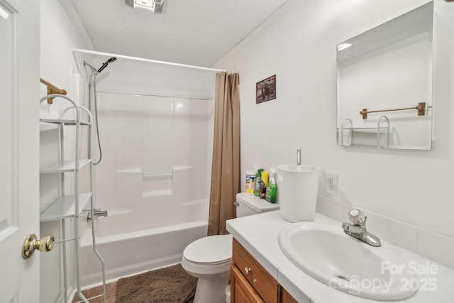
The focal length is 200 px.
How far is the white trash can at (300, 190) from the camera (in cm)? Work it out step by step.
Endpoints: (297, 164), (297, 222)
Real size ≈ 30.4 cm
Size in pixels = 222 − 164 = 58 px
Depth = focal length × real size ÷ size in pixels = 200 × 30.4 ÷ 58 = 104.8 cm
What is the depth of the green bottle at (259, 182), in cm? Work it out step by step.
Endpoints: (260, 168), (256, 196)
Real size ≈ 23.1 cm
Size in pixels = √((260 − 256)² + (196 − 168)²) = 28 px
Depth = focal length × real size ÷ size in pixels = 200 × 23.1 ÷ 28 = 165.0 cm
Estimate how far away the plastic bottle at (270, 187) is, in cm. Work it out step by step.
Endpoints: (272, 172), (270, 202)
Real size ≈ 22.8 cm
Size in pixels = √((272 − 270)² + (202 − 172)²) = 30 px
Depth = focal length × real size ÷ size in pixels = 200 × 22.8 ÷ 30 = 152.0 cm
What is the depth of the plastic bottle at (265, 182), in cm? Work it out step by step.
Endpoints: (265, 170), (263, 198)
Real size ≈ 22.6 cm
Size in pixels = √((265 − 263)² + (198 − 170)²) = 28 px
Depth = focal length × real size ÷ size in pixels = 200 × 22.6 ÷ 28 = 161.4 cm
